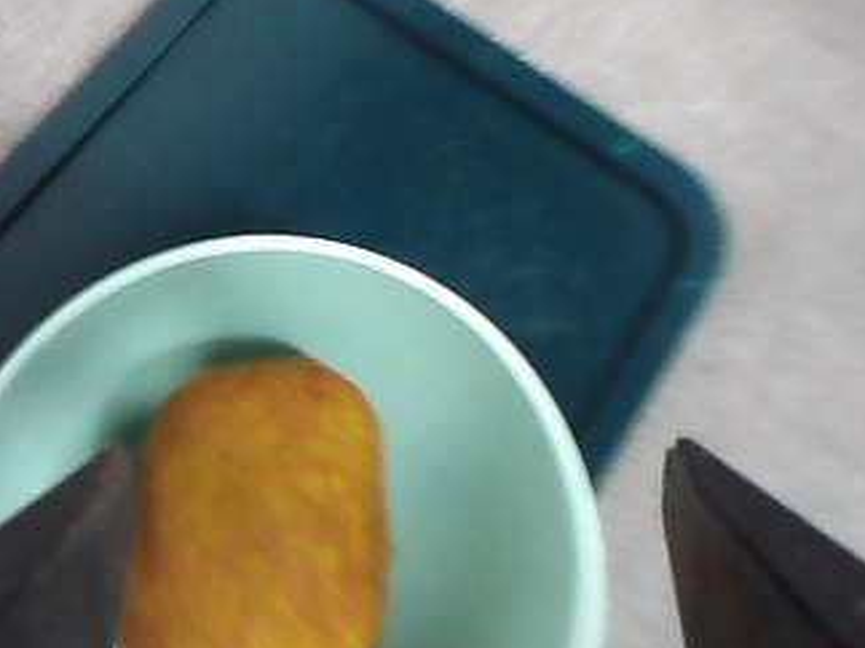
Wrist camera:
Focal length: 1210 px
Hooking the brown oval fruit and towing it leftward across the picture would take it which way, away from the centre or toward the centre? -> Away from the centre
In a left-right mirrored copy of this photo, which side shows the brown oval fruit, left or right? -> Right
